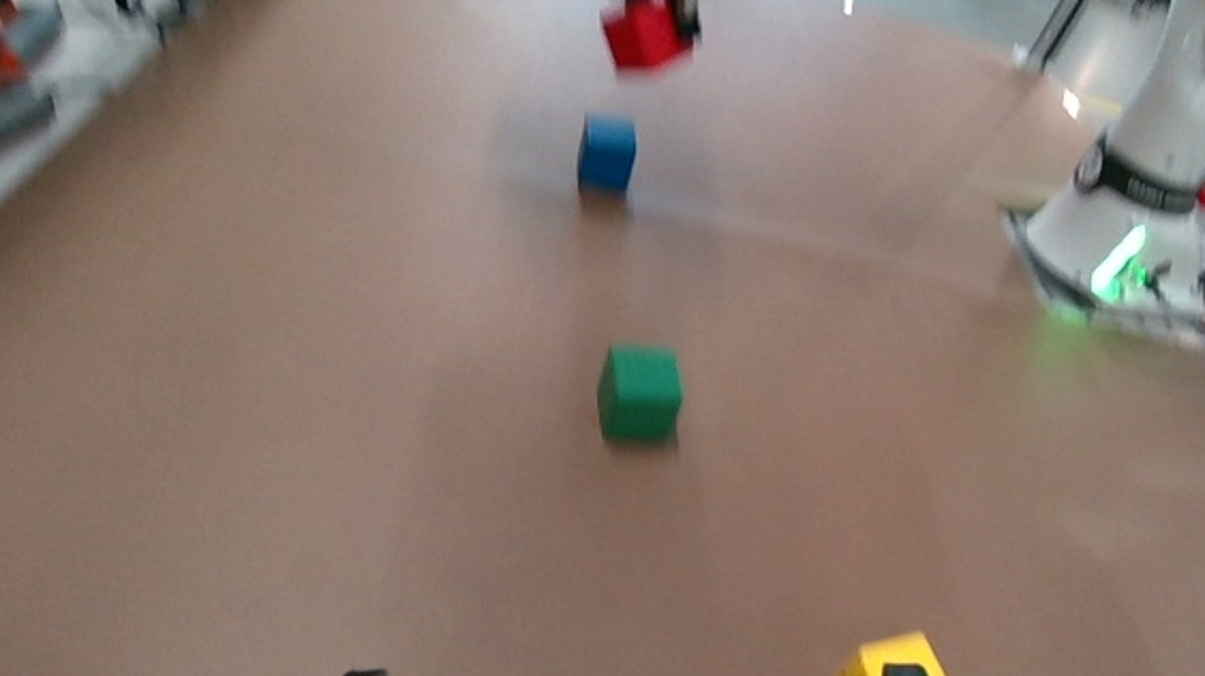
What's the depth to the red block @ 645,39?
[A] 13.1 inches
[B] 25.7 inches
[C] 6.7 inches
[B]

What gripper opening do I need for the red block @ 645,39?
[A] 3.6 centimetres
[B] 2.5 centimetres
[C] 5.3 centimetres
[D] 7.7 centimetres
[C]

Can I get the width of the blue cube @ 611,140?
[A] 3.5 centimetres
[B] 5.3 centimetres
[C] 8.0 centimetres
[B]

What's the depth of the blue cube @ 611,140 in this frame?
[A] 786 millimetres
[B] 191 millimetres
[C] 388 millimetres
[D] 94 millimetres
[A]

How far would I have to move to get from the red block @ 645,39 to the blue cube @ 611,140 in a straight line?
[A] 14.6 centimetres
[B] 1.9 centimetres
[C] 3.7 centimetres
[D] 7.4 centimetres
[A]

